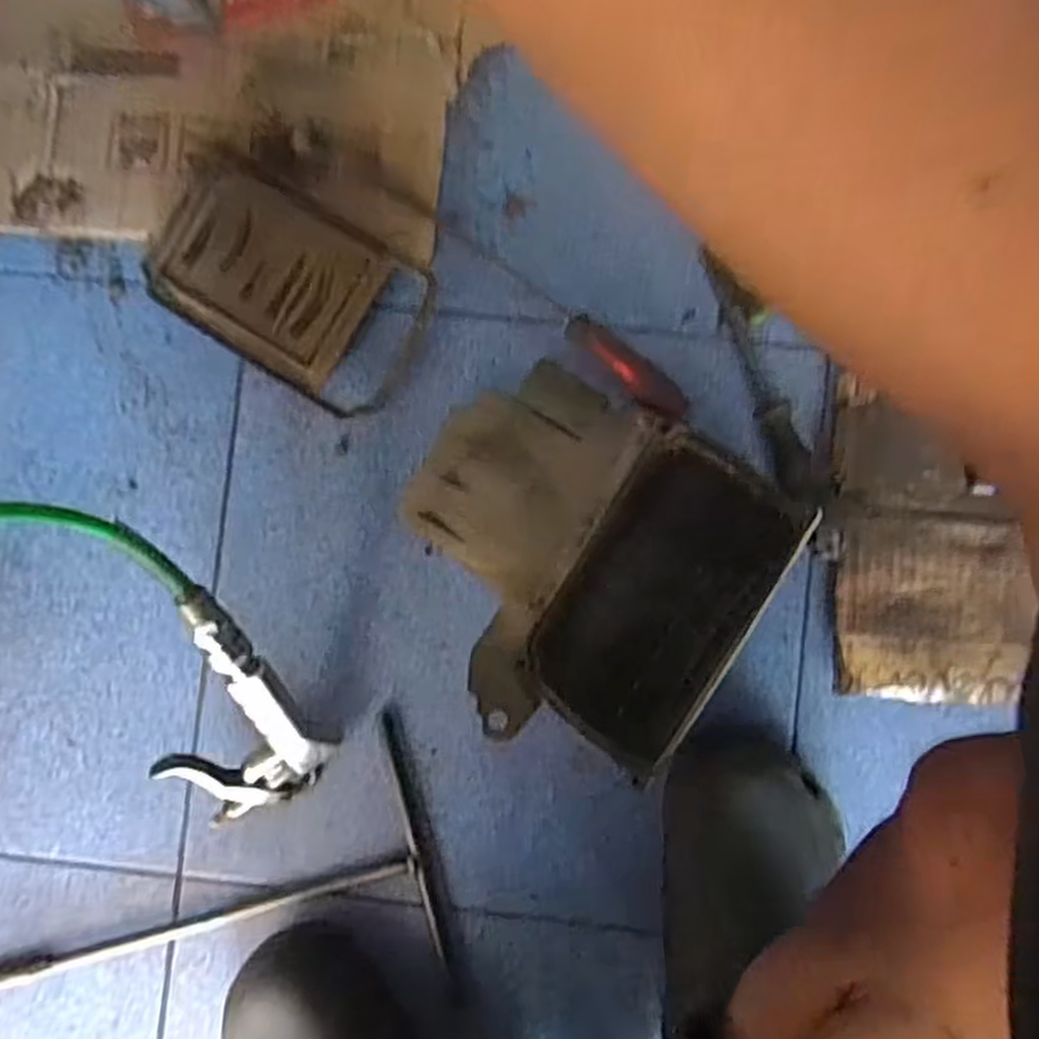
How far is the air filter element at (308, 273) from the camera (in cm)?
52.6
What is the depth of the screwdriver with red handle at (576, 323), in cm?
52.3
